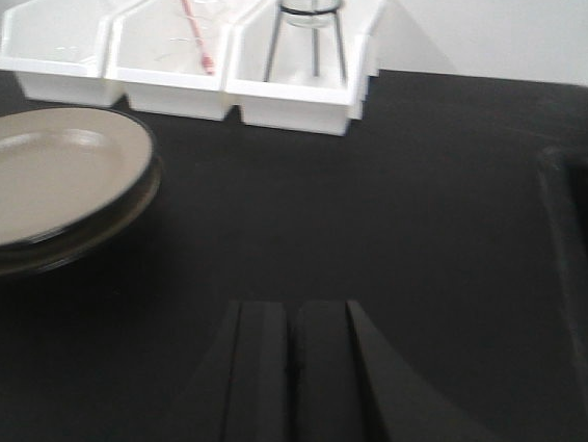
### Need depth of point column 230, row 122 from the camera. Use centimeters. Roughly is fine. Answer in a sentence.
The estimated depth of point column 230, row 122 from the camera is 65 centimeters.

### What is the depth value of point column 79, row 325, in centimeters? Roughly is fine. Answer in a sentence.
From the lens, point column 79, row 325 is about 40 centimeters away.

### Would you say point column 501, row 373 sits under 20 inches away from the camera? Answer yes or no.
Yes.

